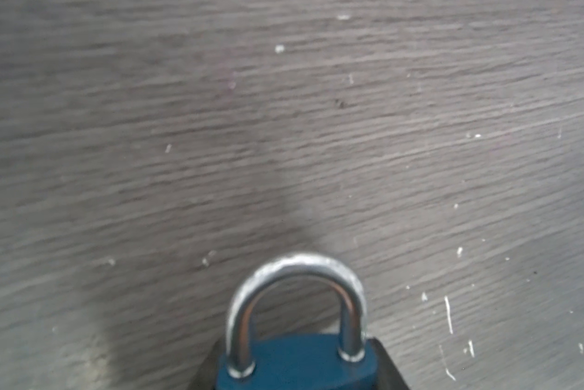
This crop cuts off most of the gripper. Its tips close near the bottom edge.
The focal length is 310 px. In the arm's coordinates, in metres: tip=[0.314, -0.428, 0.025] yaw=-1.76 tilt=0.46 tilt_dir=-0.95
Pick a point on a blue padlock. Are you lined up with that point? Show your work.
Blue padlock: at (296, 385)
Where the gripper would land: (291, 362)
Gap right in the picture ≈ -0.007 m
Gap up in the picture ≈ 0.011 m, after correcting for the viewing angle (in raw pixels, the point is below the landing spot)
Picture right, in the arm's axes = (cos(yaw), sin(yaw)) = (cos(-1.76), sin(-1.76)) = (-0.188, -0.982)
Picture up, in the arm's axes = (-sin(yaw), cos(yaw)) = (0.982, -0.188)
Move = gap right × picture right + gap up × picture up = -0.007 × (-0.188, -0.982) + 0.011 × (0.982, -0.188) = (0.012, 0.005) m
New position = tip + move = (0.314, -0.428) + (0.012, 0.005) = (0.326, -0.423) m
Length of the move = √(0.012² + 0.005²) = 0.013 m
Lined up (within 0.02 m)? 0.013 < 0.02, so yes
